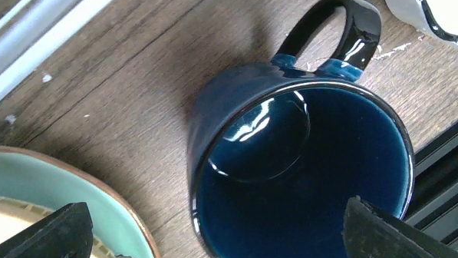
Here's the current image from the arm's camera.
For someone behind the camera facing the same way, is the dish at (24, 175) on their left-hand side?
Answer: yes
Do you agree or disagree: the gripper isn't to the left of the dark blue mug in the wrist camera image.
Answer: disagree
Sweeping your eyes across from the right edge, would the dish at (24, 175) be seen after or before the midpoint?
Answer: after
